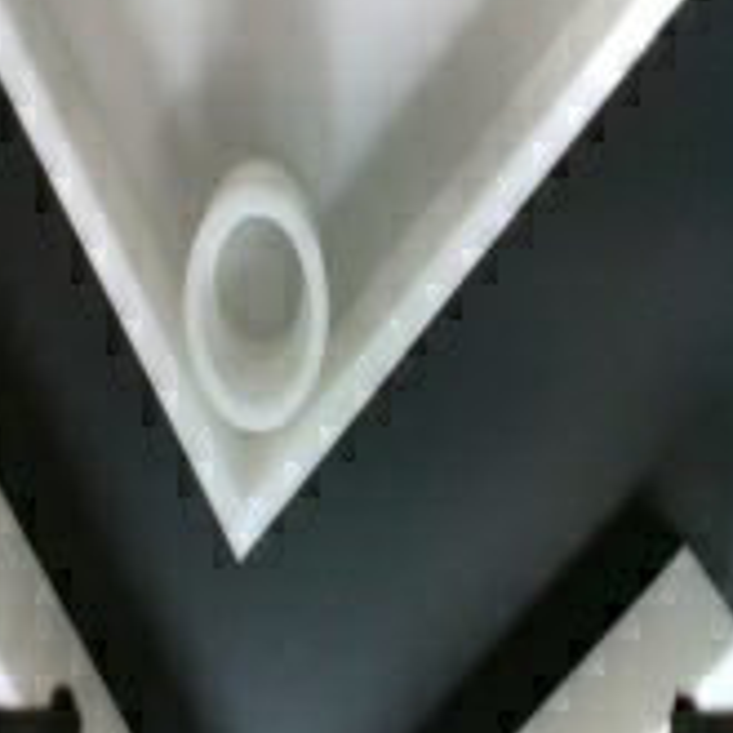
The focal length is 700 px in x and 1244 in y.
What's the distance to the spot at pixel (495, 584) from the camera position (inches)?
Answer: Roughly 7.3 inches from the viewpoint.
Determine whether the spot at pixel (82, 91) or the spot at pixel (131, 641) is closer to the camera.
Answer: The spot at pixel (82, 91), by the look of it.
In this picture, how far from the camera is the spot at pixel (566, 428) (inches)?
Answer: 7.0 inches.
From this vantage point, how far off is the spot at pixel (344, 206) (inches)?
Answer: The depth is 6.3 inches.
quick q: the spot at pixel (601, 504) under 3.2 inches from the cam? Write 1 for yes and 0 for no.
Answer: 0
